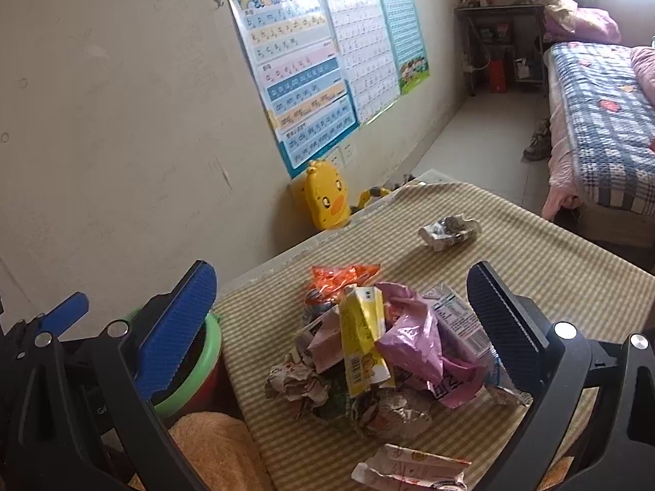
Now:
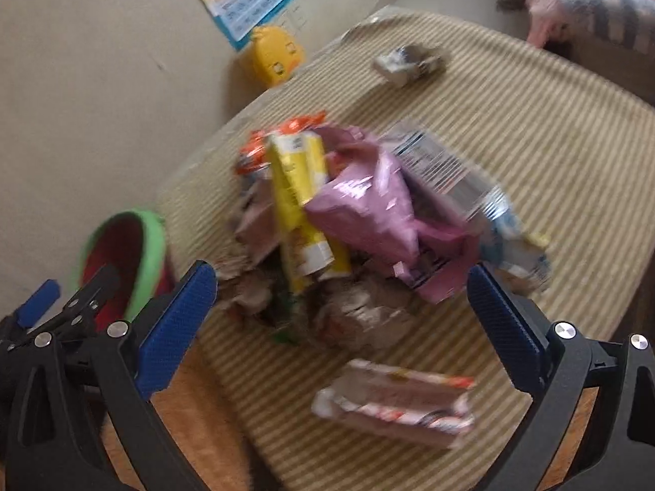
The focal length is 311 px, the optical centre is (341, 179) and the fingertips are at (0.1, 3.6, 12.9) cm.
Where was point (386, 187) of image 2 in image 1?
[429, 334]
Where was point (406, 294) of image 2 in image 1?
[428, 404]
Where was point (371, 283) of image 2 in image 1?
[407, 394]
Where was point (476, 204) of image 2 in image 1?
[486, 347]
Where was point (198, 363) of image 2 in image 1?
[245, 437]
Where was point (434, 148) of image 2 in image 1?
[462, 307]
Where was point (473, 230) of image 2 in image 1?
[482, 364]
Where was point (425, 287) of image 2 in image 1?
[443, 399]
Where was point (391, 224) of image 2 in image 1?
[430, 357]
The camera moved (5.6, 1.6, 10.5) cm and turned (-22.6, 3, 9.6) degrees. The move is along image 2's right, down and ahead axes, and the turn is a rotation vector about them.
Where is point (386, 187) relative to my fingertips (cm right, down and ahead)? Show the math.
Same point in image 1: (429, 334)
Lens distortion: too large to triangulate
Estimated depth ~ 19.8 cm
Right of the camera = (x - centre x) * depth / focal length = (386 - 341) * 19.8 / 311 = 2.9 cm
Down from the camera = (y - centre y) * depth / focal length = (187 - 179) * 19.8 / 311 = 0.5 cm
Offset = (right, down, depth) - fingertips = (2.9, 0.5, 19.8) - (0.1, 3.6, 12.9) = (2.8, -3.1, 6.9) cm
Would the fingertips close on that exact spot? no
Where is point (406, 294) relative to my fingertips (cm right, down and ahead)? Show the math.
Same point in image 1: (428, 404)
Lens distortion: too large to triangulate
Estimated depth ~ 20.4 cm
Right of the camera ~ 4.5 cm
Down from the camera ~ 8.1 cm
Offset = (right, down, depth) - fingertips = (4.5, 8.1, 20.4) - (0.1, 3.6, 12.9) = (4.4, 4.5, 7.5) cm
Would the fingertips close on that exact spot? no
